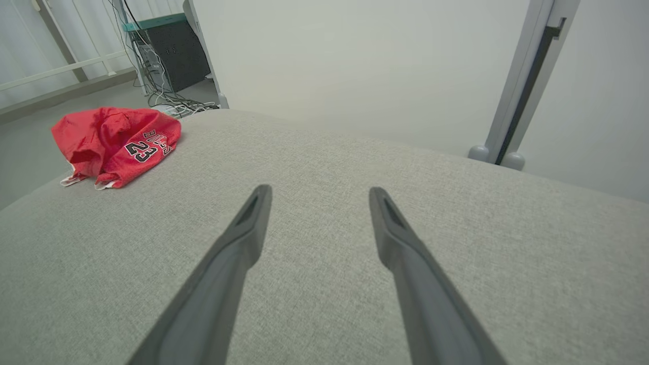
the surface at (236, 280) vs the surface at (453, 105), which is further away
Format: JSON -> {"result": "surface at (453, 105)"}
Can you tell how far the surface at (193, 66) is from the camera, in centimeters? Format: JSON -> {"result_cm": 210.3}
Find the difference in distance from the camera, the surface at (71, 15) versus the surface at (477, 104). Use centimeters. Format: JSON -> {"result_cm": 163.1}
